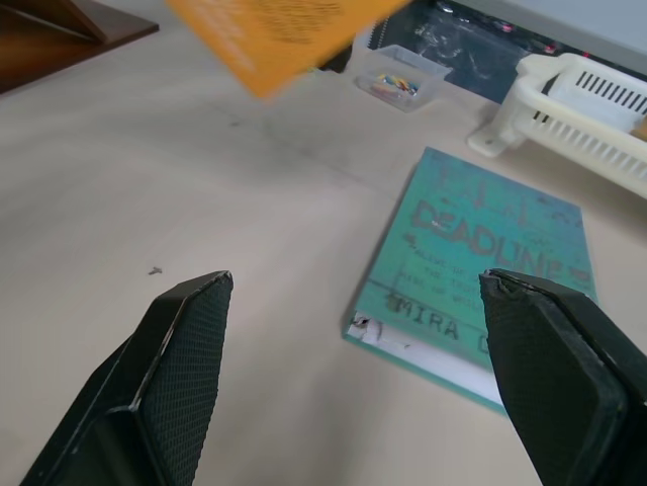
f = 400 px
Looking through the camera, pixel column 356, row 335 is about 252mm away.
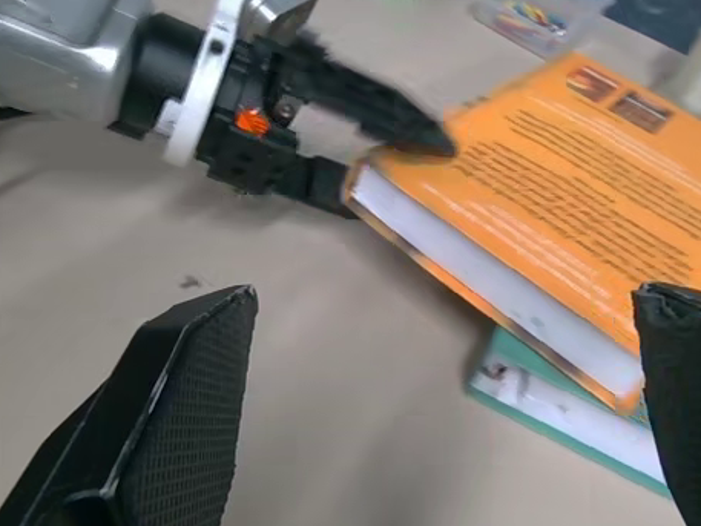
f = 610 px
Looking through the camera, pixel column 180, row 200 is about 310mm away.
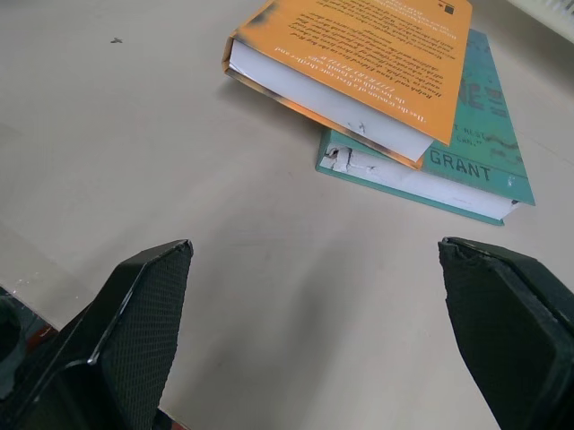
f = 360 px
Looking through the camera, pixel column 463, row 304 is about 86mm away.
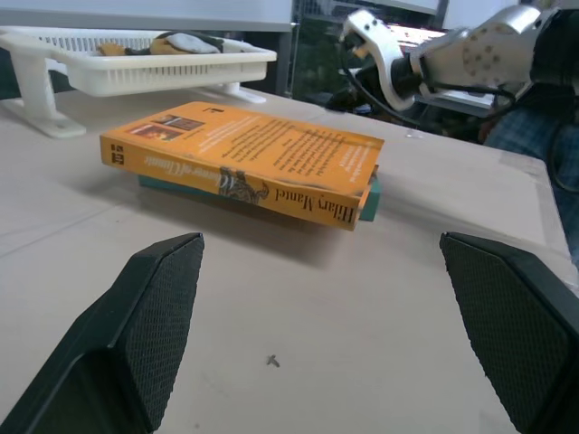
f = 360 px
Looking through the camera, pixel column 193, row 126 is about 383mm away.
